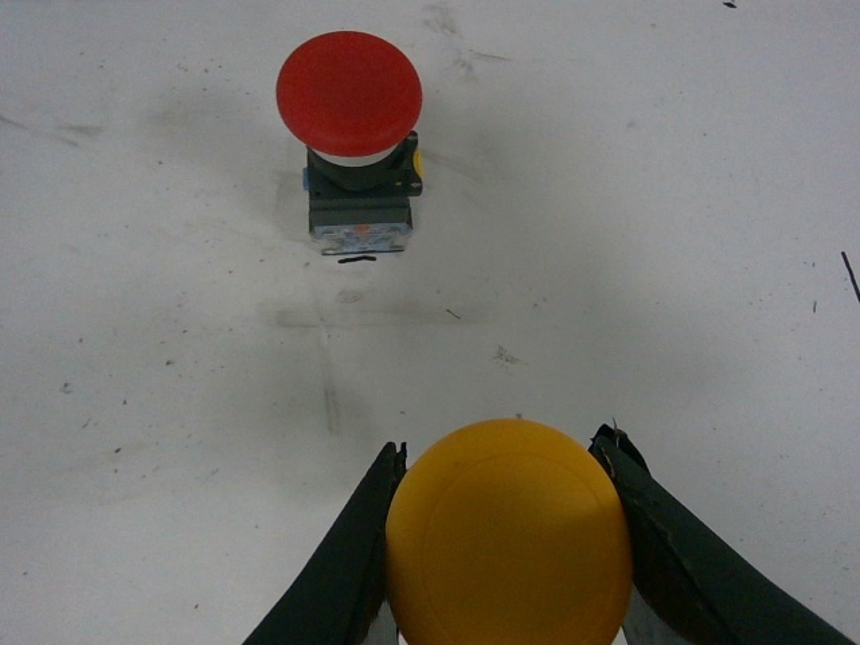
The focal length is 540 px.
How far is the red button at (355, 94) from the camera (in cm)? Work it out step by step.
Actual size ~ 3.8 cm
Edges: (277, 94), (421, 94)
Size in the image = 421 - 277 = 144 px
Distance from the camera = focal length * actual size / size in the image = 540 * 3.8 / 144 = 14.2 cm
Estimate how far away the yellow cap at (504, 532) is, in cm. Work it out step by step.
Actual size ~ 3.6 cm
Edges: (386, 532), (626, 532)
Size in the image = 626 - 386 = 240 px
Distance from the camera = focal length * actual size / size in the image = 540 * 3.6 / 240 = 8.1 cm
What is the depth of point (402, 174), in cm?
16.9
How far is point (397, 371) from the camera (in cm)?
19.7
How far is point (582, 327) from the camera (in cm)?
20.8
